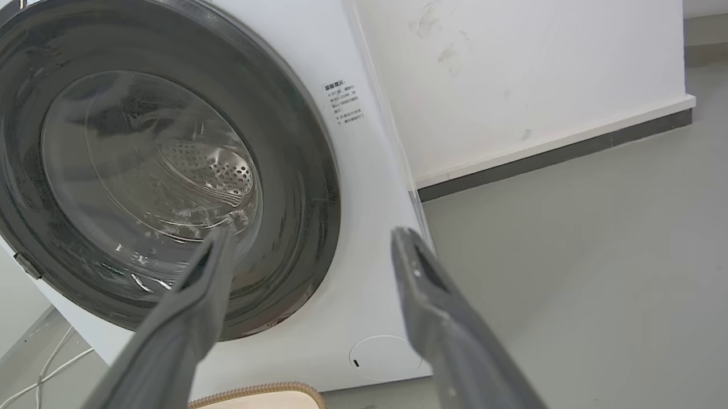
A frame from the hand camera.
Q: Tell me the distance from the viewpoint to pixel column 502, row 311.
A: I'd say 30.2in.
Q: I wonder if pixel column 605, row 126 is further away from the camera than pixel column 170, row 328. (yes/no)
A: yes
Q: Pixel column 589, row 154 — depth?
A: The depth is 43.0in.
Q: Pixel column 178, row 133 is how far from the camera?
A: That's 18.7in.
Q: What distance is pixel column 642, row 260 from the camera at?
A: Looks like 30.2in.
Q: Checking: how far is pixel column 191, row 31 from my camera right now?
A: Depth: 14.0in.
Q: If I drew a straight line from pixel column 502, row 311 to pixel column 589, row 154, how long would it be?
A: About 21.8in, straight-line.
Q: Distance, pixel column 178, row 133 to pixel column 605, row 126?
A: They're about 39.7in apart.
